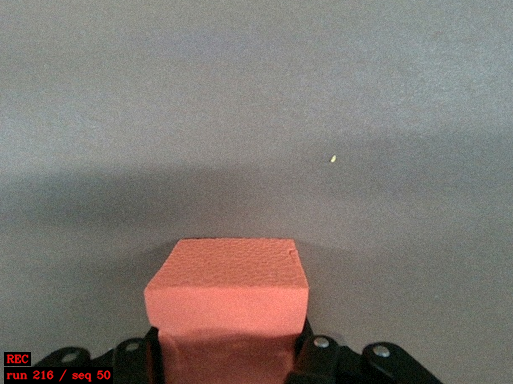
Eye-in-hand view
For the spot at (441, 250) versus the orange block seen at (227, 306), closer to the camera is the orange block seen at (227, 306).
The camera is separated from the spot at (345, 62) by 148 millimeters.
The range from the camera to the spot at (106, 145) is 162 millimeters.
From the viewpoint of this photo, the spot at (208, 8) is 148 millimeters away.
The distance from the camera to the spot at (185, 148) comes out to 159 millimeters.
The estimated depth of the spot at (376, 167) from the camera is 154 millimeters.
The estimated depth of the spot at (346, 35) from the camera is 146 millimeters.
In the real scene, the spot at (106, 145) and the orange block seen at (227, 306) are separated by 101 millimeters, point to point.
